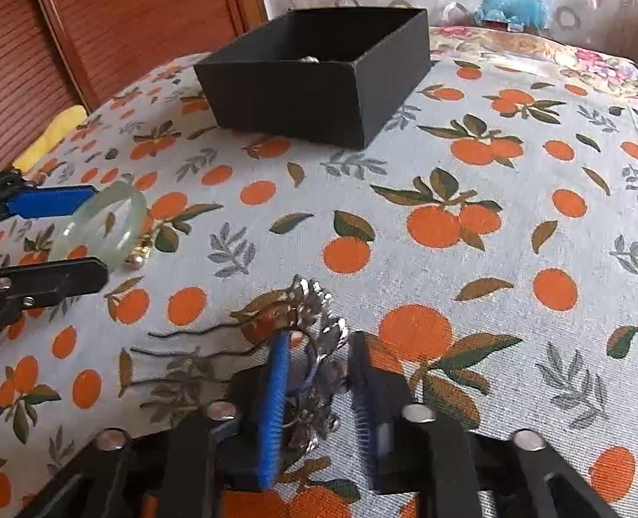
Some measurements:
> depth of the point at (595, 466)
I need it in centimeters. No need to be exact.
The depth is 8 cm.
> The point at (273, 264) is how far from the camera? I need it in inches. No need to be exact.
7 in or so.
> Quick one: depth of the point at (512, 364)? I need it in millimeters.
The point at (512, 364) sits about 115 mm away.
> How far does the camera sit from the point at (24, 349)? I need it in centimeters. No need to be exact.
Roughly 16 cm from the viewpoint.
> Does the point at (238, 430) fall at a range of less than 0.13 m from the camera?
Yes.
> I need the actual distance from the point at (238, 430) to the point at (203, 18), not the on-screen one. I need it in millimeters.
Roughly 1357 mm.
